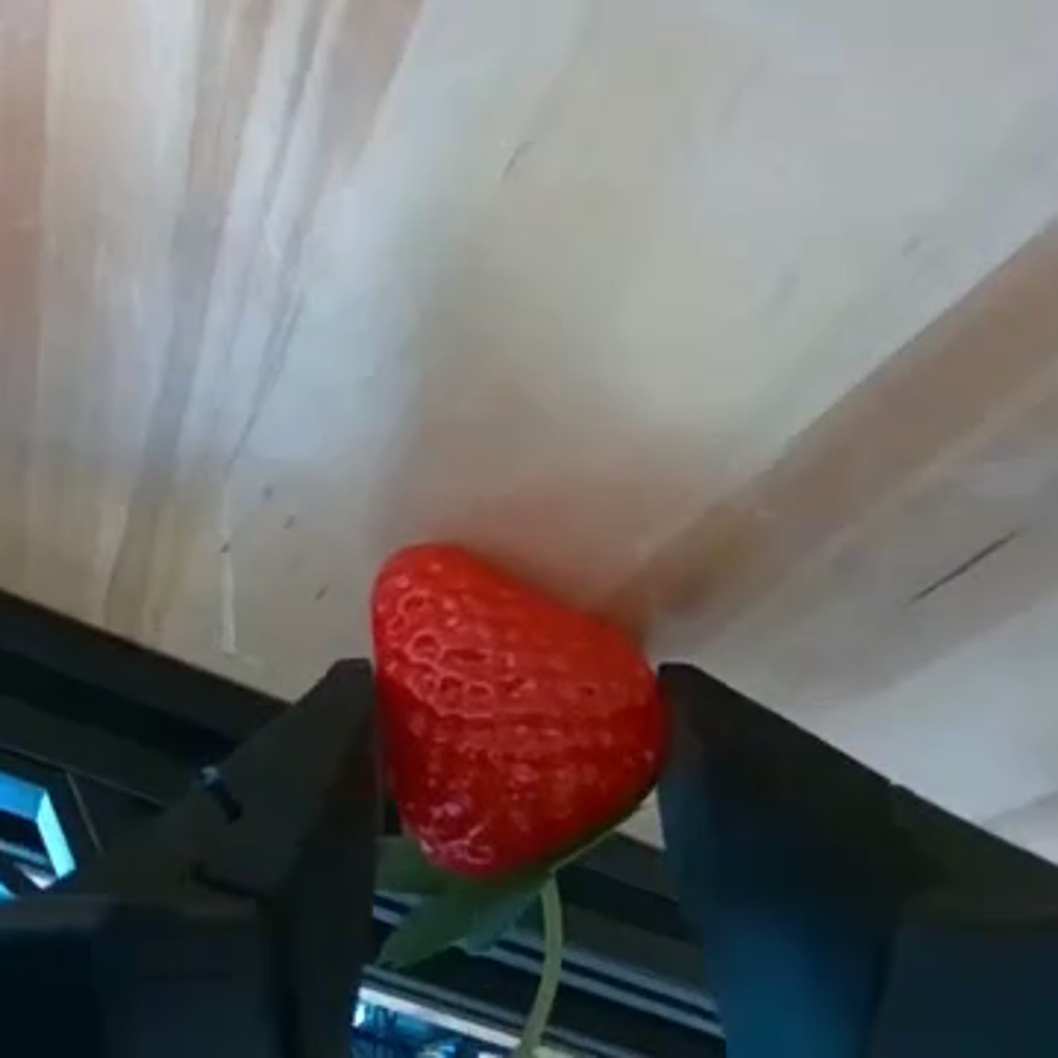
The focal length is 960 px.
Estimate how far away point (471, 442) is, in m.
0.096
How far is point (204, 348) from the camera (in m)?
0.092
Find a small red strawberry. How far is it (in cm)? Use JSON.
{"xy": [509, 700], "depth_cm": 9.4}
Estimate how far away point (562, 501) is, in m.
0.100
